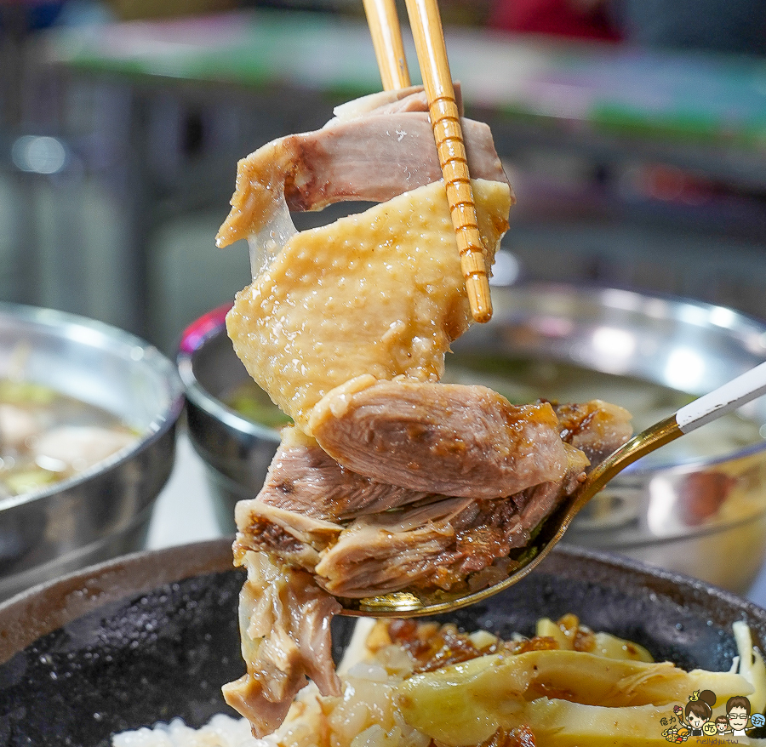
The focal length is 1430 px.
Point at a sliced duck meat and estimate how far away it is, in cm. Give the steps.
Pixel: (351, 161)
Opposite edges: (234, 194), (484, 125)
Size in pixels = sqrt((484 - 234)^2 + (194 - 125)^2) = 259 px
Real size ≈ 6.0 cm
Distance from the camera = focal length * real size / size in pixels = 1430 * 6.0 / 259 = 33.1 cm
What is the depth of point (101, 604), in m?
0.36
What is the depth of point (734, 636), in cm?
36.0
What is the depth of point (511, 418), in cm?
32.7
